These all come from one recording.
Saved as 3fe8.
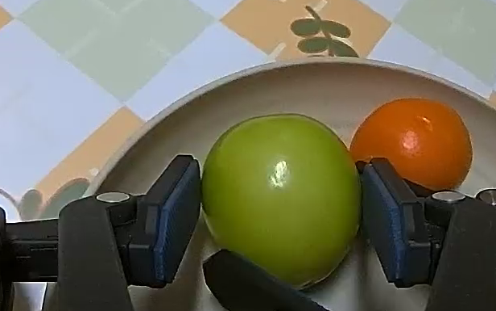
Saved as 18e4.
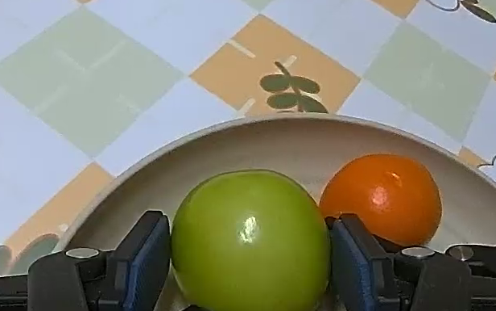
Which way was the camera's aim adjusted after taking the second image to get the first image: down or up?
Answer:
Down.
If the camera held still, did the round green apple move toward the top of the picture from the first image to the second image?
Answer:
No.
